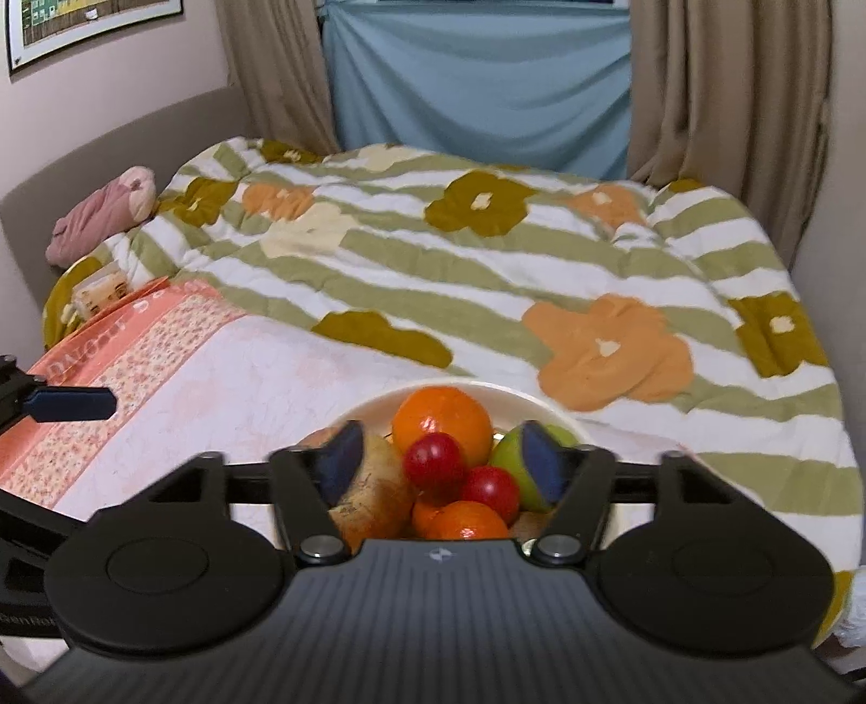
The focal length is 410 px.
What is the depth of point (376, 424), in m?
0.265
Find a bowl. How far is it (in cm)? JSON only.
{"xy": [518, 398], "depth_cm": 25.7}
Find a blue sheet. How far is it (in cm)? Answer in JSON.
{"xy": [477, 82], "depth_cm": 121.3}
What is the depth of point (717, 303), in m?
0.584
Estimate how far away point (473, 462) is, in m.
0.217
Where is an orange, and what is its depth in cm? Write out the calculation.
Location: (441, 417)
Edge pixels: (394, 415), (494, 430)
Apparent size = sqrt((494 - 394)^2 + (430 - 415)^2) = 101 px
Physical size: about 5.9 cm
Depth = focal length * physical size / apparent size = 410 * 5.9 / 101 = 24.0 cm
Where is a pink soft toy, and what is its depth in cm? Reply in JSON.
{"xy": [103, 214], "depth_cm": 81.4}
